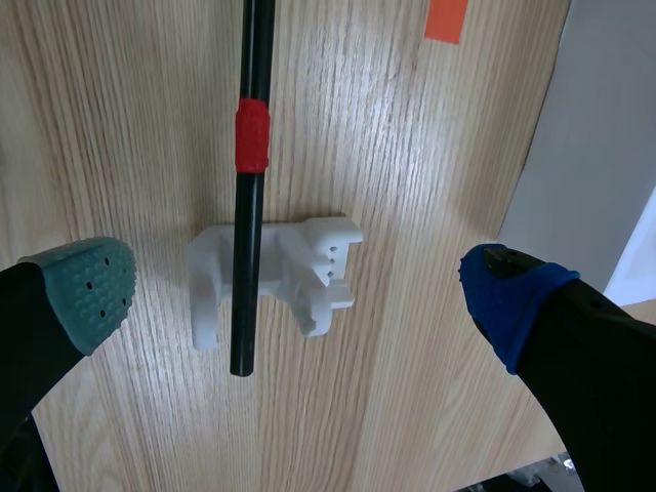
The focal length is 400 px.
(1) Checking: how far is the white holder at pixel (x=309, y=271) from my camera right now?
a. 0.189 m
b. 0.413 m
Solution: a. 0.189 m
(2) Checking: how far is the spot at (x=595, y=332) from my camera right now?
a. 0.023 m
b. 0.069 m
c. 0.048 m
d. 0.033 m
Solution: b. 0.069 m
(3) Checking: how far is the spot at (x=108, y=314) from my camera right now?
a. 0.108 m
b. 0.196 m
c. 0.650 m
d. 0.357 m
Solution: a. 0.108 m
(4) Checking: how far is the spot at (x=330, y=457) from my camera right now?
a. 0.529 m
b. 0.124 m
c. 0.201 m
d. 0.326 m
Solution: d. 0.326 m
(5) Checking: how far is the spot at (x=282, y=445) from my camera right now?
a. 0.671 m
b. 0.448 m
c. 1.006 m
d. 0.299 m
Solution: d. 0.299 m
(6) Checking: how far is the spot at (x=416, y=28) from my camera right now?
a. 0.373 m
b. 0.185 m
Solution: b. 0.185 m
